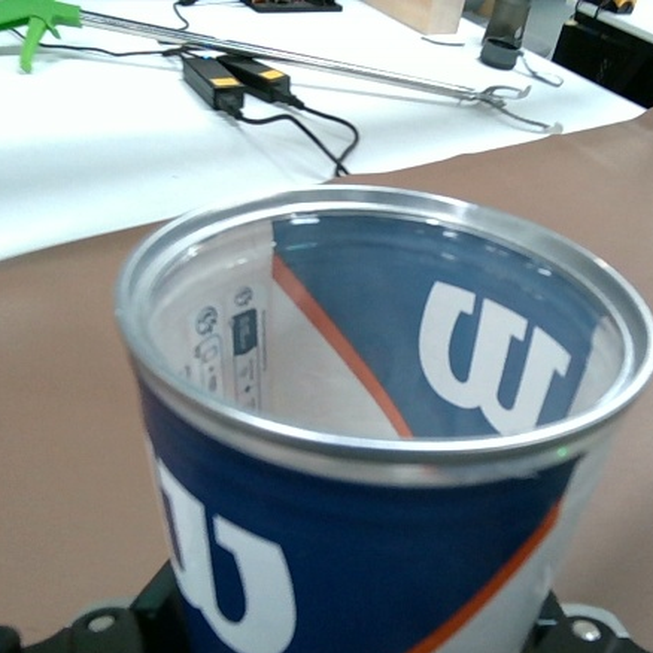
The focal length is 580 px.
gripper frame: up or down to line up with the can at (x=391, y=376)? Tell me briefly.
It's up in the gripper's frame.

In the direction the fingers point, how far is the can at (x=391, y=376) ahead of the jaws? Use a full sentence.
Along the tool axis, the can at (x=391, y=376) sits beyond the tool tip by 0.012 m.

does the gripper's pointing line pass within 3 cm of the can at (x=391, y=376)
no

